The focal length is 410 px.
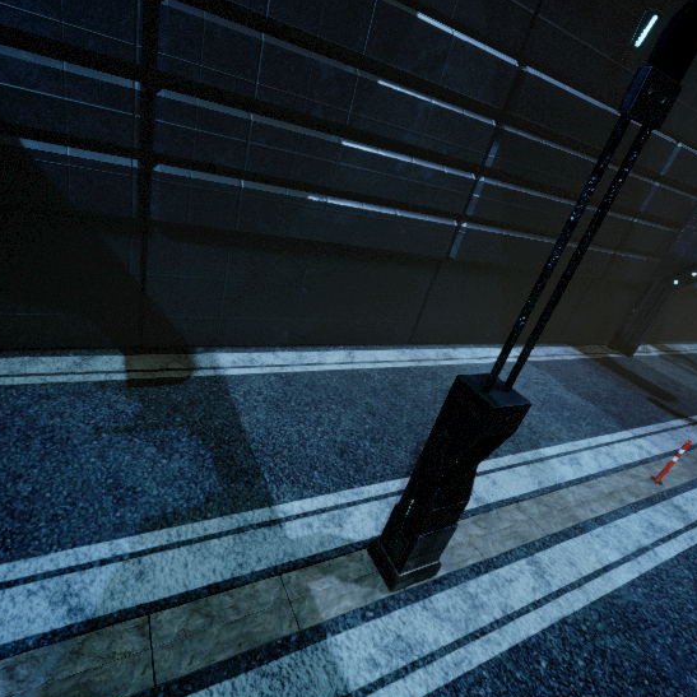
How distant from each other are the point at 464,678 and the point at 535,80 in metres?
9.10

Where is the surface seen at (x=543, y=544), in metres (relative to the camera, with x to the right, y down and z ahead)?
(2.61, 2.64, 5.69)

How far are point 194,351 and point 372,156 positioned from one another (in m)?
4.65

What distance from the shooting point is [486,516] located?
18.9ft

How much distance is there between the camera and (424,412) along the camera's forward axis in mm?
7709

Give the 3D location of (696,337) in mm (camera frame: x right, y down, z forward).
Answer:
(14889, -512, 18406)

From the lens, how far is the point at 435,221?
8.22 metres

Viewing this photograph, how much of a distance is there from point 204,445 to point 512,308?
8.98 meters

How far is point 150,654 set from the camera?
330 centimetres

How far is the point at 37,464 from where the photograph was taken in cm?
449

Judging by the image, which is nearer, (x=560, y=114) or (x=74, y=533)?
(x=74, y=533)

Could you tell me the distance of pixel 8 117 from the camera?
4.49 metres

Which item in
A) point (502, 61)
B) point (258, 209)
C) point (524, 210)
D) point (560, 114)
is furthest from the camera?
point (524, 210)

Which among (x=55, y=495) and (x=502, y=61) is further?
(x=502, y=61)

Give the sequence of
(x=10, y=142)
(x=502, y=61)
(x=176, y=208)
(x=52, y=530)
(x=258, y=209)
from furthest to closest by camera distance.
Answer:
1. (x=502, y=61)
2. (x=258, y=209)
3. (x=176, y=208)
4. (x=10, y=142)
5. (x=52, y=530)

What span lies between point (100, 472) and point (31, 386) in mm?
1975

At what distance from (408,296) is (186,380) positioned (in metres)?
5.10

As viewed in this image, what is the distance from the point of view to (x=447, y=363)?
9.84 metres

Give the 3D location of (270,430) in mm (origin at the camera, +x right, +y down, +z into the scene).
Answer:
(-1184, 1223, 6098)

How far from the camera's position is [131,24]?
181 inches

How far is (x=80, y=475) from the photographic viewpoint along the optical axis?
4525 millimetres

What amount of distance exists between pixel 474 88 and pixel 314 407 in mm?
6131

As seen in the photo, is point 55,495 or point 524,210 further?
point 524,210
